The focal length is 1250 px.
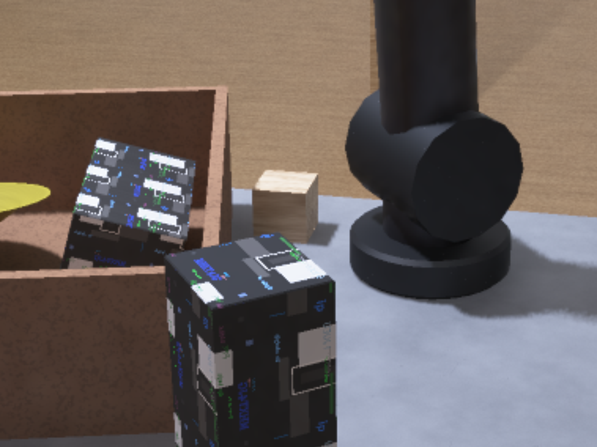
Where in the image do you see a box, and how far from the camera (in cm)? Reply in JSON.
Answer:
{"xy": [254, 410], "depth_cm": 63.6}

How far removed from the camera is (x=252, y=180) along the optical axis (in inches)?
116.76

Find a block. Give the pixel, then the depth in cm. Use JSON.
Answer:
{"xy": [285, 205], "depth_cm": 112.2}

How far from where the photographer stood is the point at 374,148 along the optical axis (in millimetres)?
1031

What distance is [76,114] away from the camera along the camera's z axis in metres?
1.170

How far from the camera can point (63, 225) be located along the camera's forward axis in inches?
46.22

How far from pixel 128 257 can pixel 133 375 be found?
169 millimetres

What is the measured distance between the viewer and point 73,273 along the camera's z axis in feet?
2.662

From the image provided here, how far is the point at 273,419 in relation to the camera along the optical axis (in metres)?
0.644

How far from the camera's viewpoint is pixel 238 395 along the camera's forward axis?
0.629 m

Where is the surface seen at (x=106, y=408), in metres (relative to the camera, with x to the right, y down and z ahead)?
(-0.129, 0.124, 0.847)

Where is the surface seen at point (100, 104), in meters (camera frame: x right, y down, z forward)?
(-0.185, -0.111, 1.167)

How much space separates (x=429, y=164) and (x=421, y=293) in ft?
0.371

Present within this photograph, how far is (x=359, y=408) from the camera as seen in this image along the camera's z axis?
2.882 ft
